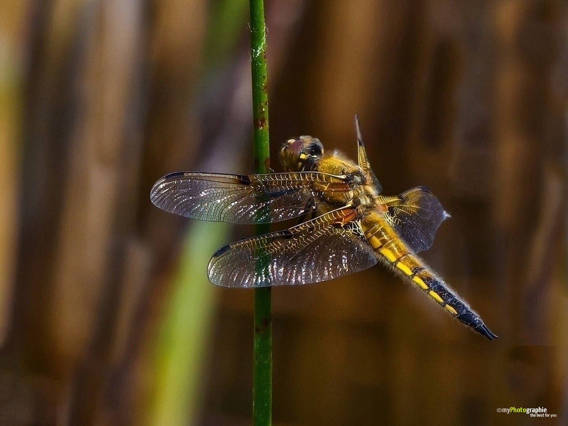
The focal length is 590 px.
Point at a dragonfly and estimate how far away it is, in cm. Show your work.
Position in the image: (321, 227)
Edge pixels: (153, 187), (494, 334)
Apparent size = sqrt((494 - 153)**2 + (334 - 187)**2) = 371 px
Physical size ~ 5.7 cm
Depth = focal length * physical size / apparent size = 590 * 5.7 / 371 = 9.1 cm
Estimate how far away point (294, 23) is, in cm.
12.0
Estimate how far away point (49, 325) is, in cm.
12.0
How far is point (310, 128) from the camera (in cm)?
12.4
